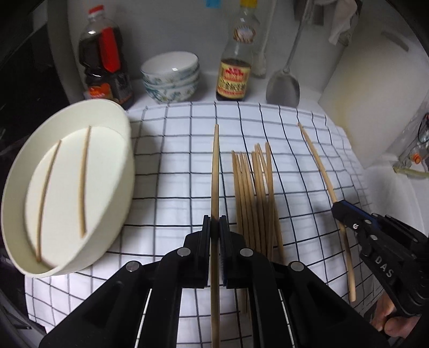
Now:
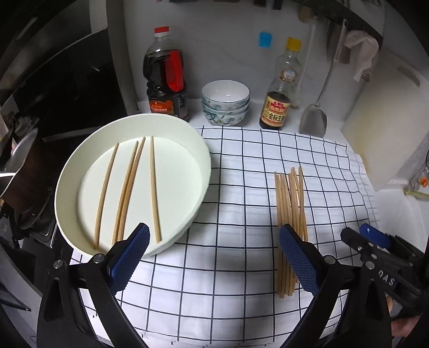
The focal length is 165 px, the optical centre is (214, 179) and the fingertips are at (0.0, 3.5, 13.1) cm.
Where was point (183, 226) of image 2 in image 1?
[95, 229]
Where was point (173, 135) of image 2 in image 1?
[108, 122]
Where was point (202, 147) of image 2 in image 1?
[127, 129]
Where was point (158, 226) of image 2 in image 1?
[83, 230]
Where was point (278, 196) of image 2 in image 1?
[238, 182]
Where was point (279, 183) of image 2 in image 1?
[238, 165]
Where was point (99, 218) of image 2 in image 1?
[39, 229]
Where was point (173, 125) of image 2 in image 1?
[104, 110]
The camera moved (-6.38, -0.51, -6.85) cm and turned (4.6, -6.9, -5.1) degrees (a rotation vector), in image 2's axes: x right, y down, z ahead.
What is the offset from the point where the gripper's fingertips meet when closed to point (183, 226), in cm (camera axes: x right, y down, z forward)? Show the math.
Match in image 1: (95, 229)
Lens distortion: too large to triangulate
Estimated depth ≈ 18.1 cm
Right of the camera ≈ -3.6 cm
Down from the camera ≈ 5.5 cm
From the fingertips = (right, down, depth) − fingertips = (-3.6, 5.5, 18.1) − (0.0, 3.5, 13.1) = (-3.6, 2.0, 5.0) cm
If I closed now, would that point be between the fingertips? no
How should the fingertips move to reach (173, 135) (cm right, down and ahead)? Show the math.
Match in image 1: (108, 122)
Lens distortion: too large to triangulate
Estimated depth ≈ 32.9 cm
Right of the camera ≈ -8.7 cm
Down from the camera ≈ -9.0 cm
From the fingertips = (right, down, depth) − fingertips = (-8.7, -9.0, 32.9) − (0.0, 3.5, 13.1) = (-8.7, -12.5, 19.8) cm
If I closed now, would that point be between the fingertips? no
